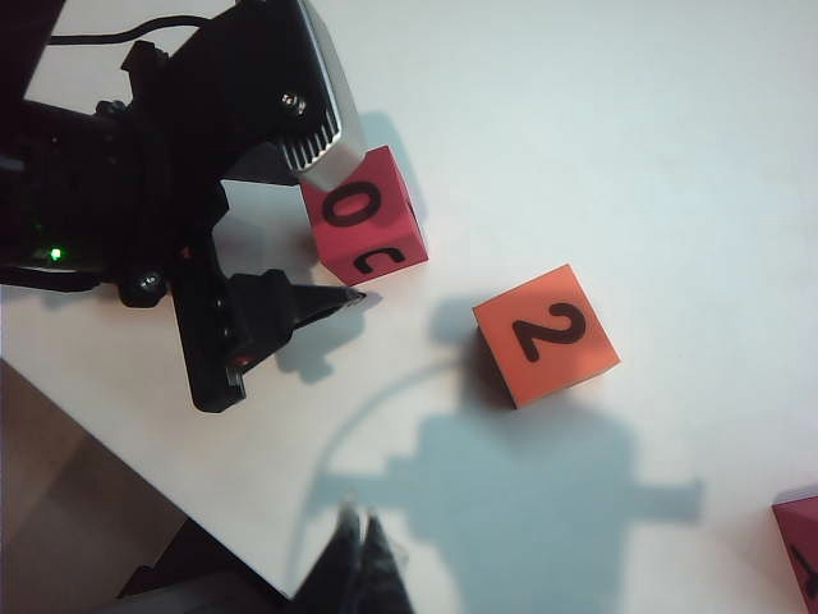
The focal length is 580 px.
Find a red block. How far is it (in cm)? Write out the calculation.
Location: (364, 223)
Endpoints: (313, 234), (410, 201)
Size in pixels = √((410 − 313)² + (234 − 201)²) = 102 px
True size ≈ 5.3 cm
Distance = focal length × true size / size in pixels = 580 × 5.3 / 102 = 30.1 cm
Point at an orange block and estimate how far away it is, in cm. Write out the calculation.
Location: (543, 333)
Endpoints: (522, 285), (569, 385)
Size in pixels = √((569 − 522)² + (385 − 285)²) = 110 px
True size ≈ 5.1 cm
Distance = focal length × true size / size in pixels = 580 × 5.1 / 110 = 26.9 cm
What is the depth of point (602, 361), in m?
0.262
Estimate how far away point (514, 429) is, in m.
0.311
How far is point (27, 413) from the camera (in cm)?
119.4
